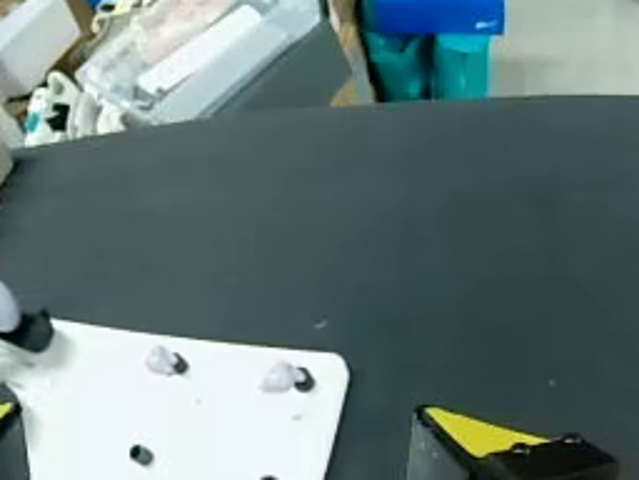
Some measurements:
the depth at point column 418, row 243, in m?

0.328 m

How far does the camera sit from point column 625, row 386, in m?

0.235 m

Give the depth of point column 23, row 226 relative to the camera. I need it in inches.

18.1 in

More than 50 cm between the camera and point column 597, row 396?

No

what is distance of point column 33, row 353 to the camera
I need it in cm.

32.6 cm

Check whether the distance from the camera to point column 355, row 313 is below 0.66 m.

Yes

